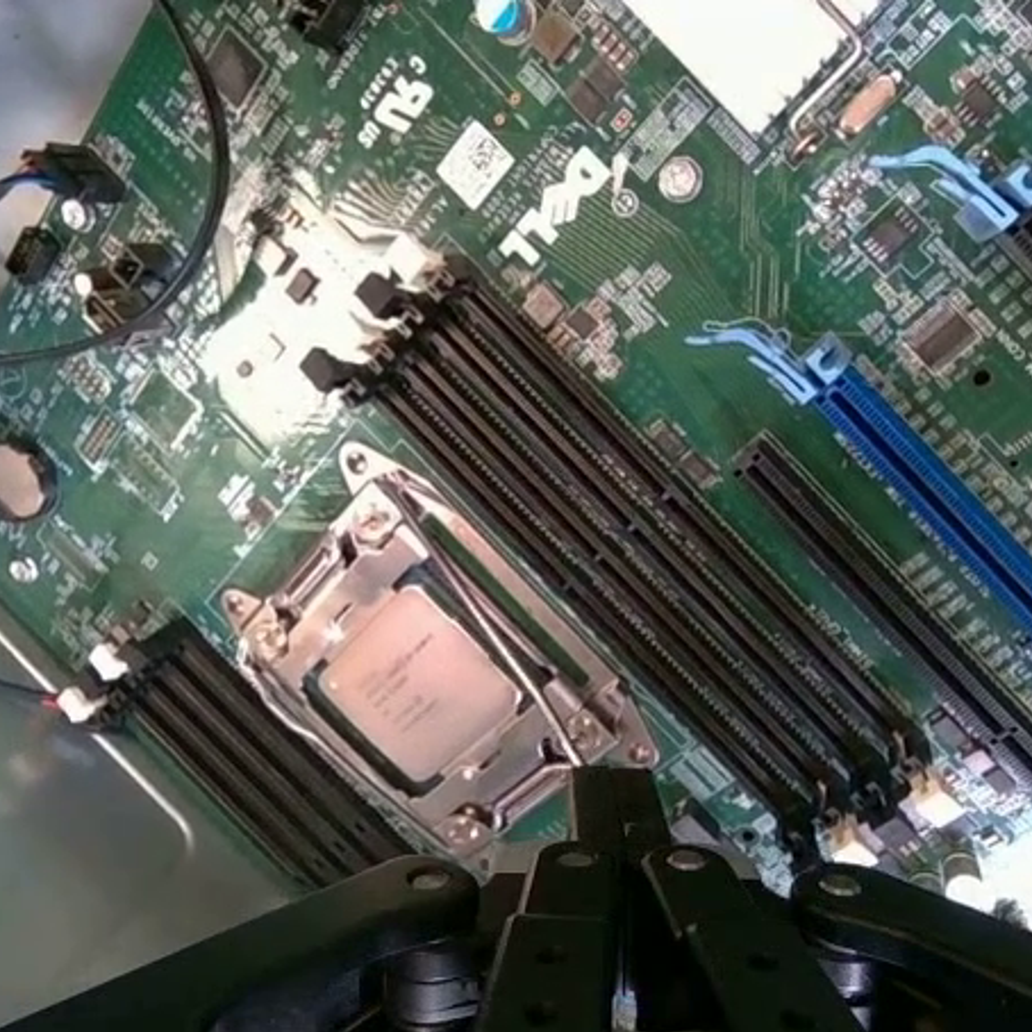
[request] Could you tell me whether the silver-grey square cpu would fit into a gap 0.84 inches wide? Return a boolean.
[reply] false
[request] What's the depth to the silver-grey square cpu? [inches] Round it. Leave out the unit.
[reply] 9
